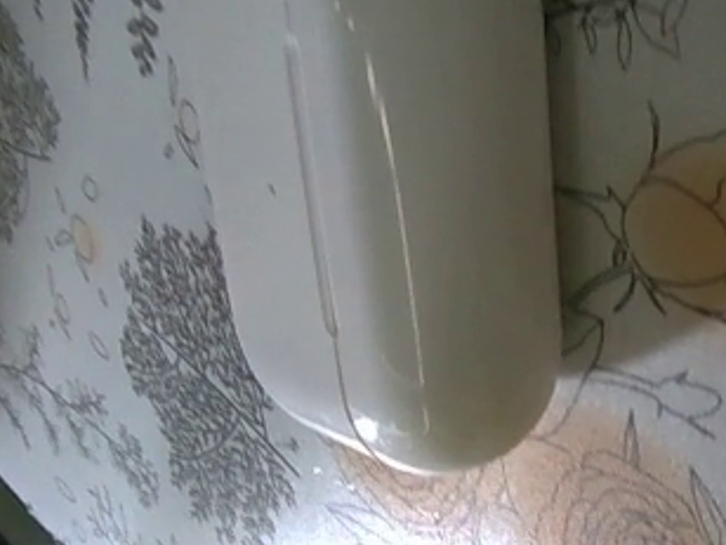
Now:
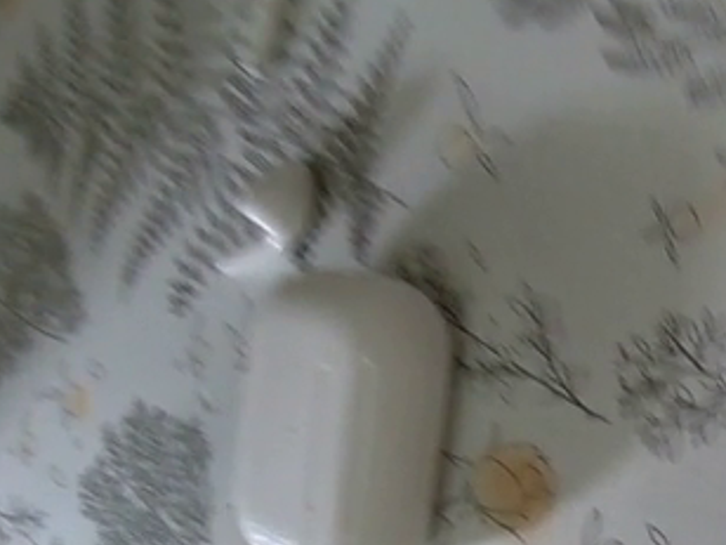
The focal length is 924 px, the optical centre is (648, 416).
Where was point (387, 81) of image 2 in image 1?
out of view
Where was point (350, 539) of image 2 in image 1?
[414, 378]
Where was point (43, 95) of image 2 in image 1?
out of view
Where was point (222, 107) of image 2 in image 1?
out of view
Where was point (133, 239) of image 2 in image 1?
out of view
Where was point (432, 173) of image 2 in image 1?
out of view
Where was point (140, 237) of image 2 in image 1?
out of view
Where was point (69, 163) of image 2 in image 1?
out of view
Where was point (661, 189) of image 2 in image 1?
out of view
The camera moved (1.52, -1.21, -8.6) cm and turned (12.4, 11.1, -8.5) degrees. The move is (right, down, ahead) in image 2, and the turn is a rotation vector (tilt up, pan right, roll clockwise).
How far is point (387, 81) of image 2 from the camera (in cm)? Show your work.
Same point in image 1: out of view, so can't triangulate
Depth ≈ 18.5 cm
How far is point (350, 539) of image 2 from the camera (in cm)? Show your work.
Same point in image 1: (414, 378)
Lens distortion: small
Without the rotation = (414, 378) rotated by (-12.4, -11.1, 8.5) degrees = (201, 533)
Shift in x = 201 - 350 = -149 px
Pixels from centre = 201 - 648 = -447 px
Depth = (focal length * move right - pixels from centre * move ahead) / shift = (924 * 1.52 - (-447) * (-8.6)) / (-149) = (1404.48 - 3844.2) / (-149) = -2439.72 / (-149) = 16.4 cm
